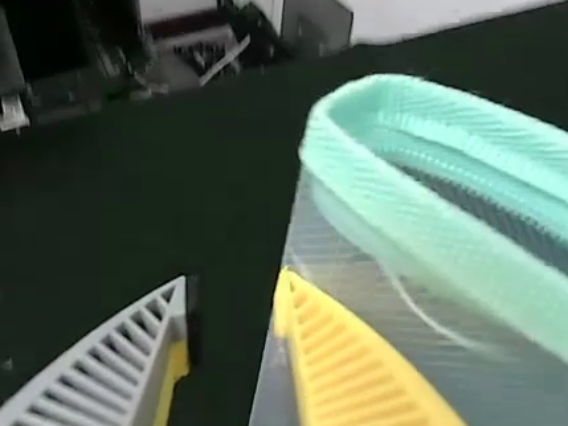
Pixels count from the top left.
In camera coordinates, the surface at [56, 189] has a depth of 37 centimetres.
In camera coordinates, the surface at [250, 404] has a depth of 29 centimetres.
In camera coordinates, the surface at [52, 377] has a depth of 10 centimetres.
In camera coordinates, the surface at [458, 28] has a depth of 51 centimetres.
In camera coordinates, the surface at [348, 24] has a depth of 133 centimetres.
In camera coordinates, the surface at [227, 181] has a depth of 38 centimetres.
